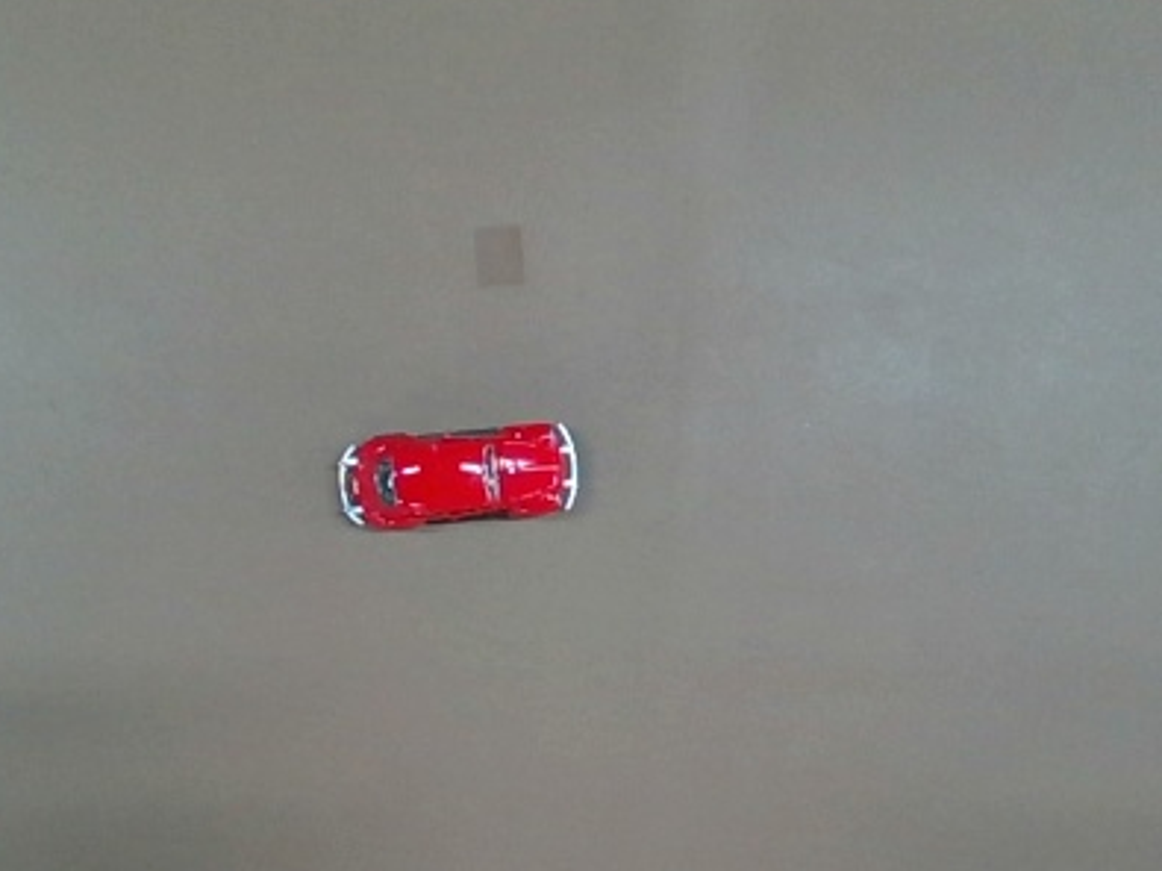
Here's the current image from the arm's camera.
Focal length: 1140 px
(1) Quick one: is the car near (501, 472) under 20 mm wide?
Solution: no
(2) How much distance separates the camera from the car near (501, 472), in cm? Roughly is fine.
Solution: Looks like 56 cm.
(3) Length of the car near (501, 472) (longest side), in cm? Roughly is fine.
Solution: around 12 cm
